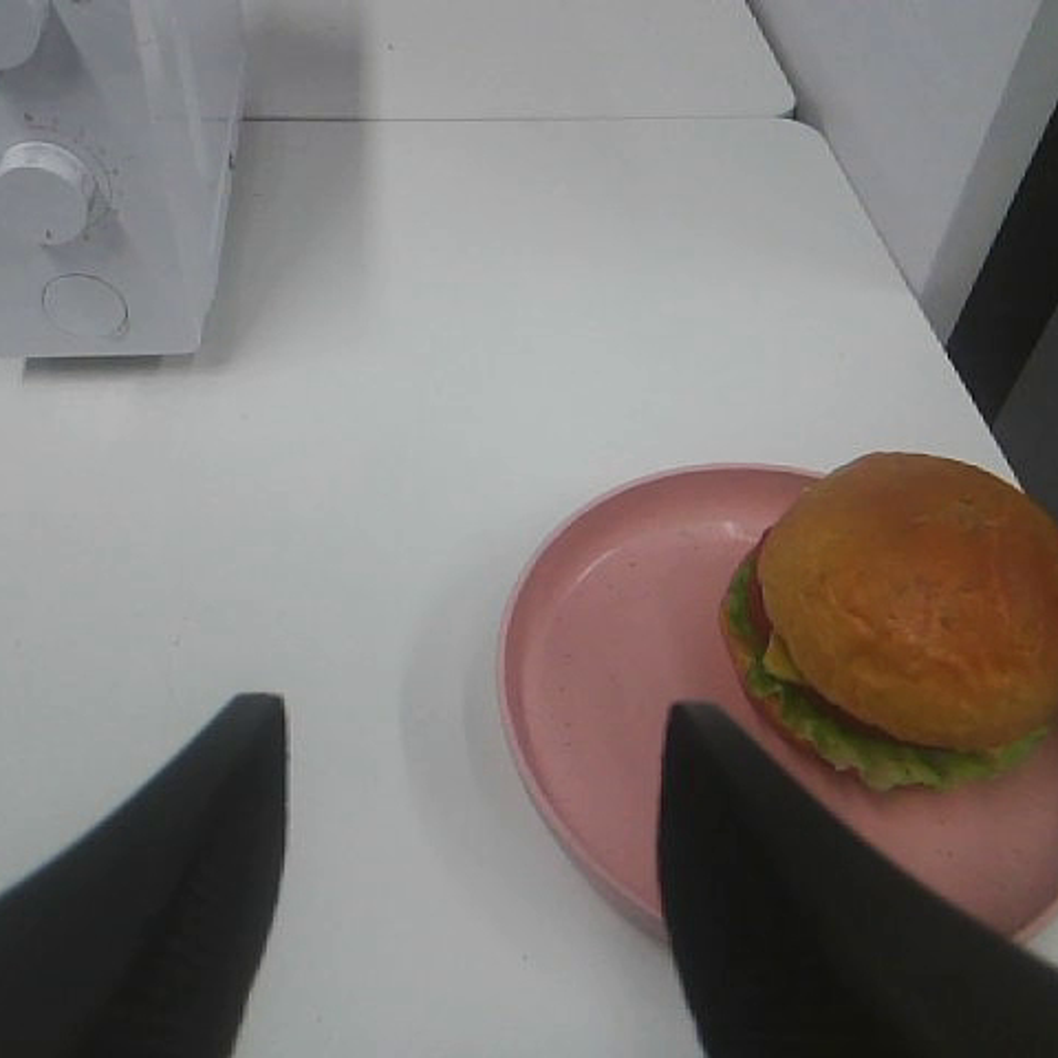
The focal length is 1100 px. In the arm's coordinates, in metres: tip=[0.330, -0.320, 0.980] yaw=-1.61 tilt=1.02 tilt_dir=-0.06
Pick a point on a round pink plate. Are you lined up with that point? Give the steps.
Round pink plate: pixel (598, 662)
Going straight down, the gripper lands: below the picture
Offset right in the picture ≈ 0.059 m
Offset up in the picture ≈ 0.151 m
Picture right, in the arm's axes = (cos(yaw), sin(yaw)) = (cos(-1.61), sin(-1.61)) = (-0.039, -0.999)
Picture up, in the arm's axes = (-sin(yaw), cos(yaw)) = (0.999, -0.039)
Move = offset right * picture right + offset up * picture up = 0.059 * (-0.039, -0.999) + 0.151 * (0.999, -0.039) = (0.149, -0.065) m
Target = tip + move = (0.330, -0.320) + (0.149, -0.065) = (0.479, -0.385) m
Distance to move = sqrt(0.149^2 + (-0.065)^2) = 0.163 m
Lined up (within 0.02 m)? 0.163 >= 0.02, so no
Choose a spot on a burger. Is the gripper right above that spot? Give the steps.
Burger: pixel (924, 594)
Going straight down, the gripper lands: below the picture
Offset right in the picture ≈ 0.144 m
Offset up in the picture ≈ 0.131 m
Picture right, in the arm's axes = (cos(yaw), sin(yaw)) = (cos(-1.61), sin(-1.61)) = (-0.039, -0.999)
Picture up, in the arm's axes = (-sin(yaw), cos(yaw)) = (0.999, -0.039)
Move = offset right * picture right + offset up * picture up = 0.144 * (-0.039, -0.999) + 0.131 * (0.999, -0.039) = (0.125, -0.149) m
Target = tip + move = (0.330, -0.320) + (0.125, -0.149) = (0.455, -0.469) m
Distance to move = sqrt(0.125^2 + (-0.149)^2) = 0.194 m
Lined up (within 0.02 m)? 0.194 >= 0.02, so no
